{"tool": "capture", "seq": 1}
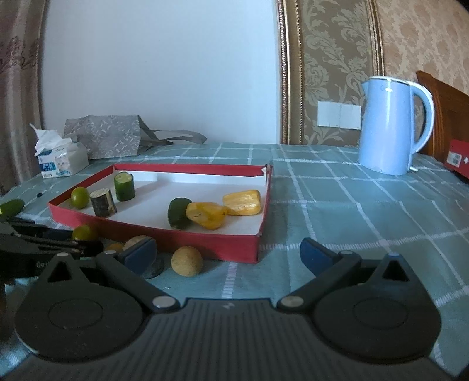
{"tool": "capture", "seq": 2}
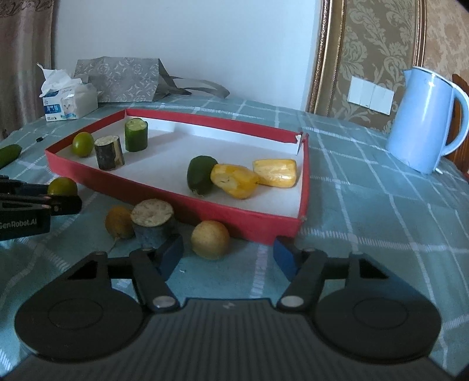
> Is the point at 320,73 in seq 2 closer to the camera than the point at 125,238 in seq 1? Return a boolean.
false
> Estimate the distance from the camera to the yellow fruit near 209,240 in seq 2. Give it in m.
0.148
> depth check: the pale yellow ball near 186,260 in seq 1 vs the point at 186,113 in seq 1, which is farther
point at 186,113 in seq 1
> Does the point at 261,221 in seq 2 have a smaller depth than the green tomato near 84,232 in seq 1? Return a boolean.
true
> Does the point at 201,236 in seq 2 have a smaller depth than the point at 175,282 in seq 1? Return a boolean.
true
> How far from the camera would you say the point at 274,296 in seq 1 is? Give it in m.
0.165
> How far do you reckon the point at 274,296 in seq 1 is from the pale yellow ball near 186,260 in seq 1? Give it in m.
0.081
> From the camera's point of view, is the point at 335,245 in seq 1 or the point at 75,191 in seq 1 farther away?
point at 75,191 in seq 1
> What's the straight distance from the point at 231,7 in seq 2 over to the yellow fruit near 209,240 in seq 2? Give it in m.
0.793
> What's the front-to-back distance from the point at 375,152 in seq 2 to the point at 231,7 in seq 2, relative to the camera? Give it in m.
0.191
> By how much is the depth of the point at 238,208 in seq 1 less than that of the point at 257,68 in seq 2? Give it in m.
0.414
